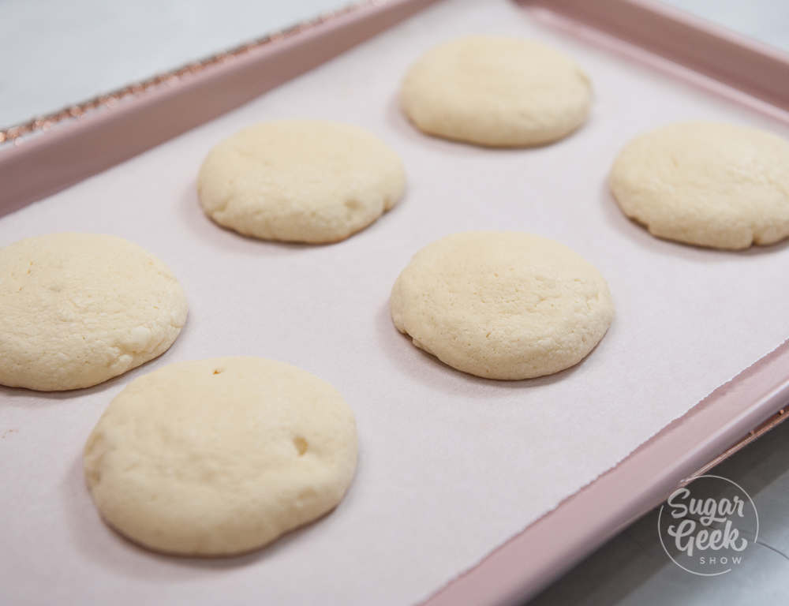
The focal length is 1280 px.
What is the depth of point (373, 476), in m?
0.363
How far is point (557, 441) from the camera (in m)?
0.369
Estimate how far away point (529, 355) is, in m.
0.386
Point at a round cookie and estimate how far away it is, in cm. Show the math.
Position in the image: (221, 456)
Edges: (86, 477), (353, 435)
Size in the image = √((353 − 86)² + (477 − 435)²) = 270 px
True size ≈ 7.4 cm
Depth = focal length × true size / size in the image = 1280 × 7.4 / 270 = 35.1 cm
